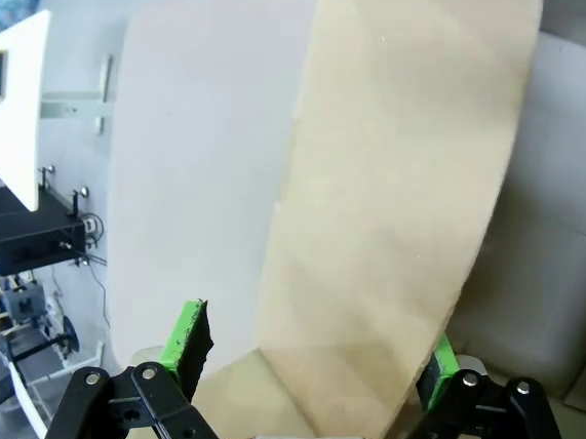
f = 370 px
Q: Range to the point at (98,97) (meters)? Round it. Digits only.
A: 1.91
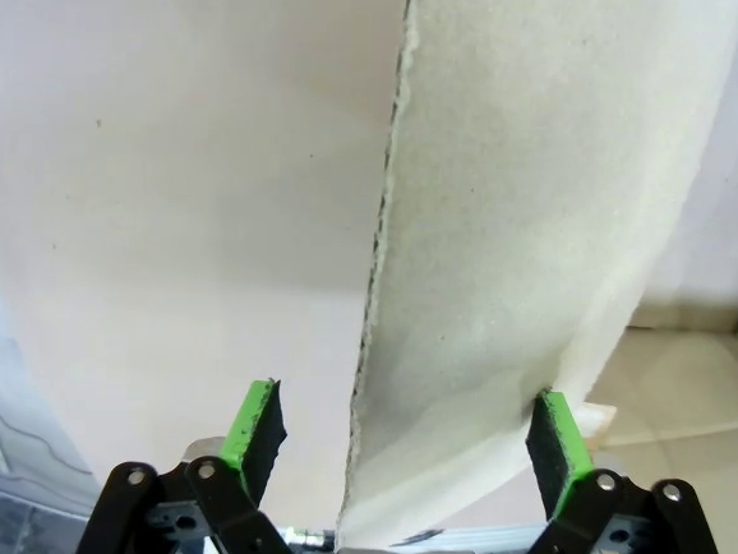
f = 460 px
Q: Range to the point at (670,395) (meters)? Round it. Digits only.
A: 0.24
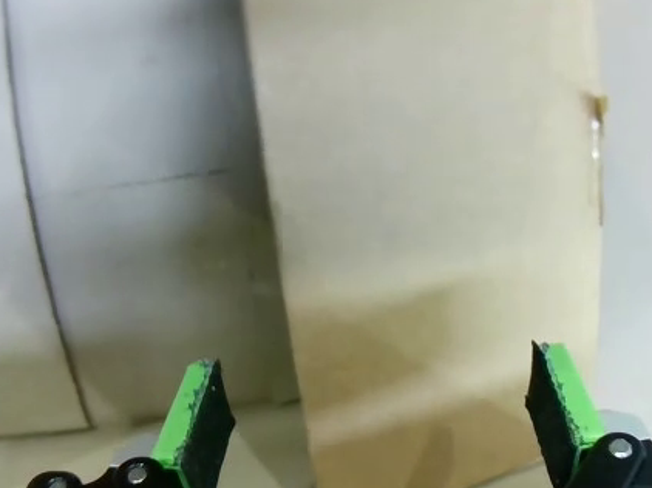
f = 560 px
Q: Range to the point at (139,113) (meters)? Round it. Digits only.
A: 0.24
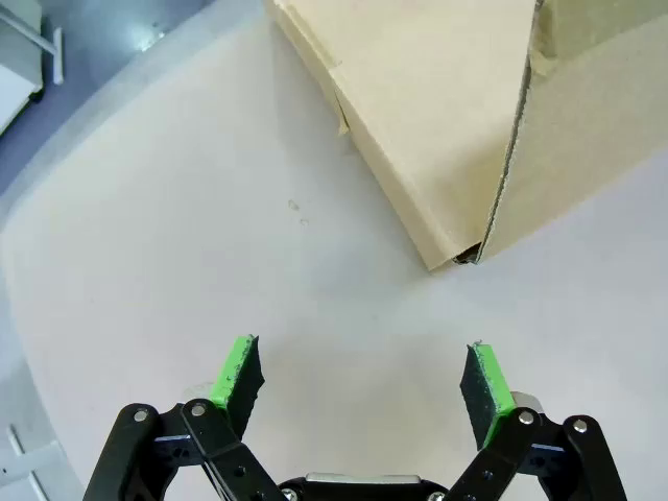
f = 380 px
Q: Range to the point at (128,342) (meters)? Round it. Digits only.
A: 0.26
